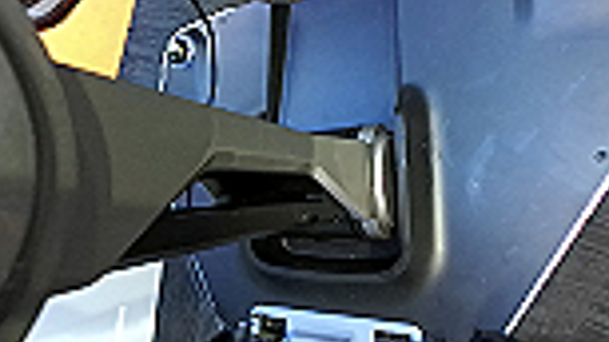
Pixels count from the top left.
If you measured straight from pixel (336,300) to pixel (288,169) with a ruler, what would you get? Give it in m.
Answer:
approx 0.243 m
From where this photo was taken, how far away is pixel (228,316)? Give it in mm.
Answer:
I'd say 489 mm.
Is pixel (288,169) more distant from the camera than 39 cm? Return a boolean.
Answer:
False
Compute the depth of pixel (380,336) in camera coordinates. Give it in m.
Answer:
About 0.400 m.
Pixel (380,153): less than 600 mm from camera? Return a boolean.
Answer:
True
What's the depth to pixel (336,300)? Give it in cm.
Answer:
Roughly 42.2 cm.
